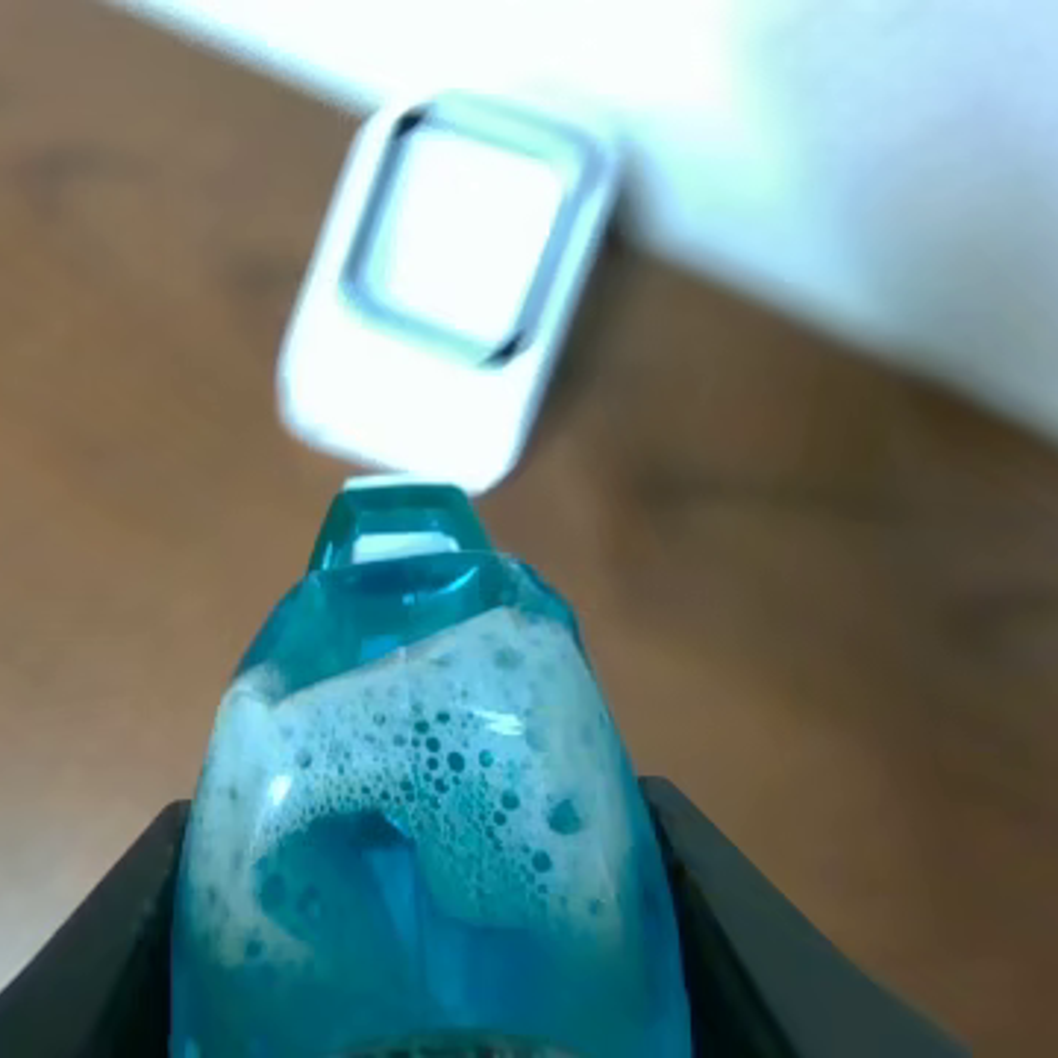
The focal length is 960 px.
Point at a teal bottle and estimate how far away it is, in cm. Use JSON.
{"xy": [424, 912], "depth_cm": 7.3}
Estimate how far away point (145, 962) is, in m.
0.07
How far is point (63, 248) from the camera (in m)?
0.42
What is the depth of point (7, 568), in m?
0.38
